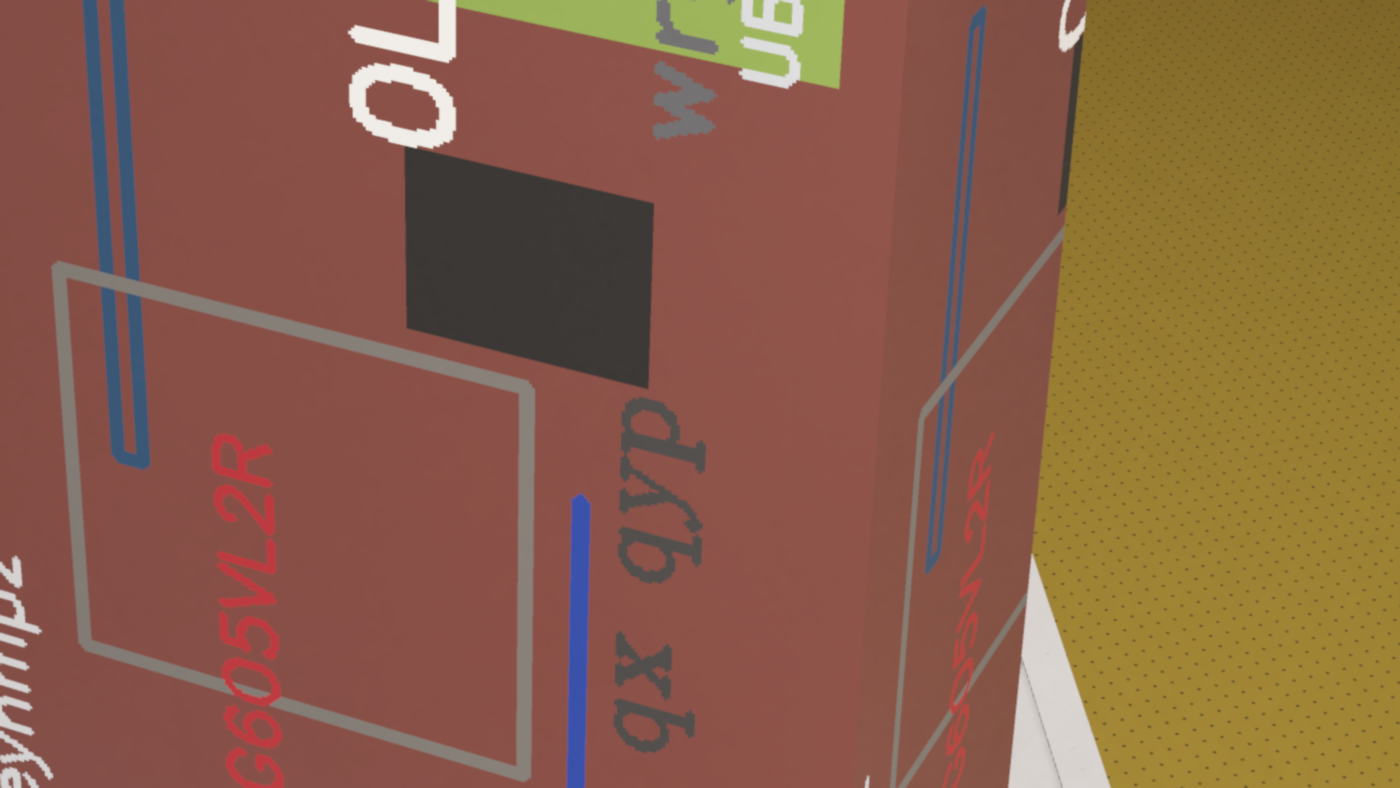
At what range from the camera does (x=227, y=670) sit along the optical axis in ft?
1.312

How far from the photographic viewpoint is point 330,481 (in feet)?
1.245

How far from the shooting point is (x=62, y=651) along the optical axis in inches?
16.14

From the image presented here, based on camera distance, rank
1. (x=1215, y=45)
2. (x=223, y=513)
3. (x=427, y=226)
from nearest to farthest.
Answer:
(x=427, y=226) → (x=223, y=513) → (x=1215, y=45)

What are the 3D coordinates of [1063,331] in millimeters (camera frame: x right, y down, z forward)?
(347, -60, 3195)

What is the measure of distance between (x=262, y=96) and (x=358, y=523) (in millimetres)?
52

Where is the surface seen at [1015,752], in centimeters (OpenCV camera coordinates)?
(5.4, 6.1, 56.9)

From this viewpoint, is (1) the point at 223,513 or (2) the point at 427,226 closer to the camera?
(2) the point at 427,226

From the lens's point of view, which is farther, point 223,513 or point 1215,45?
point 1215,45

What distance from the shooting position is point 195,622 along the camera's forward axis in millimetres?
398

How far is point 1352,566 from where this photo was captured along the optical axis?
9.362 feet

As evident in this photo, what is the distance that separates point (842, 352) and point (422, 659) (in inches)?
2.86

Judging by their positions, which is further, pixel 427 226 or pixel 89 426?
pixel 89 426

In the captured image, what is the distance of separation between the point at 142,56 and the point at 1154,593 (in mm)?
2492

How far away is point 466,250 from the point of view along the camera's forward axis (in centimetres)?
35.7

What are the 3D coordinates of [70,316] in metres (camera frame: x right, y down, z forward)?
(-0.072, -0.009, 0.384)

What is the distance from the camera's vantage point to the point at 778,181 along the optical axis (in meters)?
0.337

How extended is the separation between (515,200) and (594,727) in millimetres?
65

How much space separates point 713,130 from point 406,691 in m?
0.088

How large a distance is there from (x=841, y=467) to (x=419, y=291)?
0.165 ft

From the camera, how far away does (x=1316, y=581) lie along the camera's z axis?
2.831 meters

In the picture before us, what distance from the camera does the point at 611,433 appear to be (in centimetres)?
36.0

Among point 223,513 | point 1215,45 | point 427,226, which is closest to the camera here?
point 427,226
